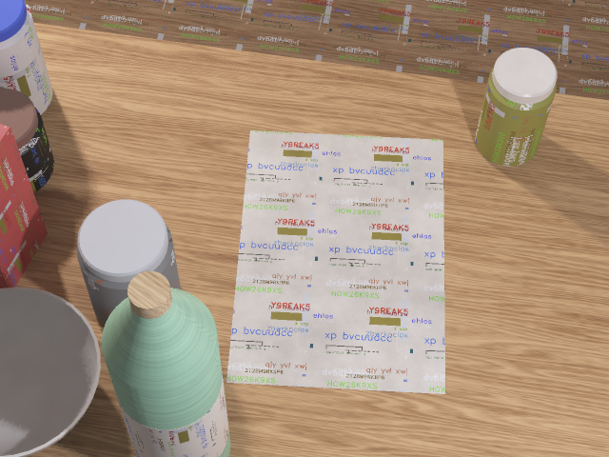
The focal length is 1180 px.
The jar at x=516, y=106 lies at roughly 46.0 in from the camera.
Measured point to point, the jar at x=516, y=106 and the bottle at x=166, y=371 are 19.3 in apart.
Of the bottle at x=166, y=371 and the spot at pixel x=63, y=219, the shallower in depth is the bottle at x=166, y=371.
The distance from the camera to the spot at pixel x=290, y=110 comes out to 50.9 in.
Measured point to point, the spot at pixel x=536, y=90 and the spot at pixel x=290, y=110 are 11.0 in apart.
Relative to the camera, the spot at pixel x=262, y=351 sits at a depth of 45.1 in.
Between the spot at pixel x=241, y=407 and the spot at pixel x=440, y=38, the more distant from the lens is the spot at pixel x=440, y=38.
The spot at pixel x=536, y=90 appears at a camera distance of 45.5 in.
